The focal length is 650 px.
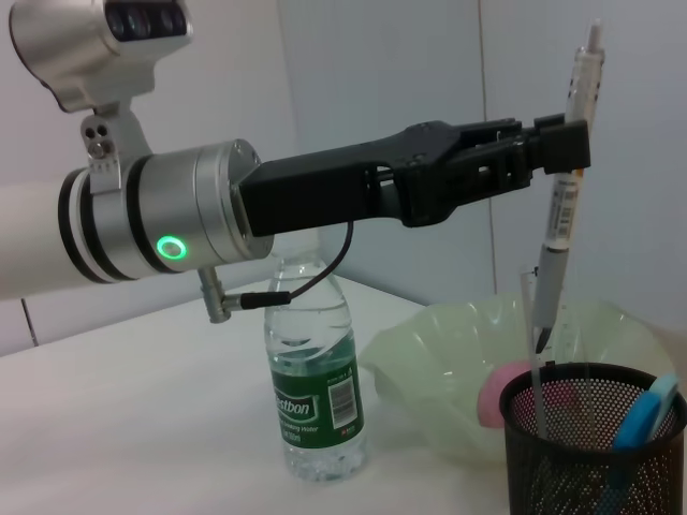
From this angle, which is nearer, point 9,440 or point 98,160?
point 98,160

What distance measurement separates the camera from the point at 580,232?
0.538 m

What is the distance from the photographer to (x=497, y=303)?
581mm

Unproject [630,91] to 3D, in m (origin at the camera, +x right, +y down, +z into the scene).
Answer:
(0.199, -0.120, 0.466)

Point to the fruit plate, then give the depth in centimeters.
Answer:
(429, 355), 55.3 centimeters

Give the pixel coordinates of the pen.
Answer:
(559, 204)

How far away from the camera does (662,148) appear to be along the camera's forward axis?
0.458 m

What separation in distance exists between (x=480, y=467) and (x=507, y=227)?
24.6 centimetres

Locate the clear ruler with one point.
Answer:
(528, 310)

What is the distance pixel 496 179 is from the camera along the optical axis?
0.922 ft

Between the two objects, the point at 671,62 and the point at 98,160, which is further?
the point at 671,62

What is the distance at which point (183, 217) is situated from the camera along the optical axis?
0.302 meters

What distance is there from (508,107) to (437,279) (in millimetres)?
223

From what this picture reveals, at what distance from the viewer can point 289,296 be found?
39.2 cm

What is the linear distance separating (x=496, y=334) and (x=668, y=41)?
0.263 metres

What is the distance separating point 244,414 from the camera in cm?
55.5

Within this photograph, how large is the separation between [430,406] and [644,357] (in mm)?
173

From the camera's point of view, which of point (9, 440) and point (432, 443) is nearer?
point (432, 443)

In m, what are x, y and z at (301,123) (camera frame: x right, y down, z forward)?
(-0.069, -0.189, 0.905)

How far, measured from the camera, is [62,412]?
0.600 meters
